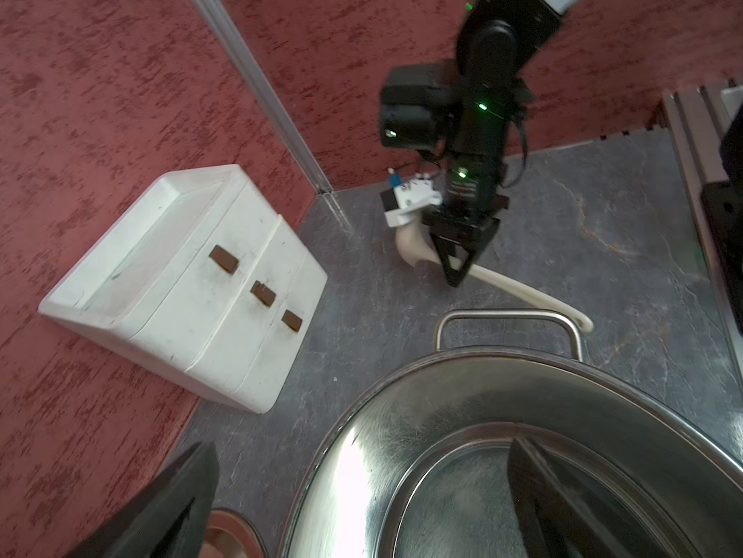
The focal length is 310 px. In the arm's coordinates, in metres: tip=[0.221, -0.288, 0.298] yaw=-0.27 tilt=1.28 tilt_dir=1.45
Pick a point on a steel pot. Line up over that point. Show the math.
Steel pot: pixel (404, 489)
Where the gripper would land: (506, 553)
Error right in the image ≈ -0.078 m
Error up in the image ≈ 0.047 m
Image right, in the arm's axes = (cos(yaw), sin(yaw)) = (cos(-0.27), sin(-0.27)) = (0.964, -0.267)
Image up, in the arm's axes = (-sin(yaw), cos(yaw)) = (0.267, 0.964)
Move = error right × image right + error up × image up = -0.078 × (0.964, -0.267) + 0.047 × (0.267, 0.964) = (-0.063, 0.066) m
Target = tip + move = (0.221, -0.288) + (-0.063, 0.066) = (0.158, -0.222) m
Distance to move = √((-0.063)² + 0.066²) = 0.091 m
Lined up before the move (within 0.02 m)? 0.091 ≥ 0.02, so no
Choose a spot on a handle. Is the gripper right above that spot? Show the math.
Handle: pixel (553, 315)
Where the gripper would land: (506, 553)
Error right in the image ≈ 0.087 m
Error up in the image ≈ 0.101 m
Image right, in the arm's axes = (cos(yaw), sin(yaw)) = (cos(-0.27), sin(-0.27)) = (0.964, -0.267)
Image up, in the arm's axes = (-sin(yaw), cos(yaw)) = (0.267, 0.964)
Move = error right × image right + error up × image up = 0.087 × (0.964, -0.267) + 0.101 × (0.267, 0.964) = (0.111, 0.074) m
Target = tip + move = (0.221, -0.288) + (0.111, 0.074) = (0.332, -0.214) m
Distance to move = √(0.111² + 0.074²) = 0.133 m
Lined up (within 0.02 m)? 0.133 ≥ 0.02, so no
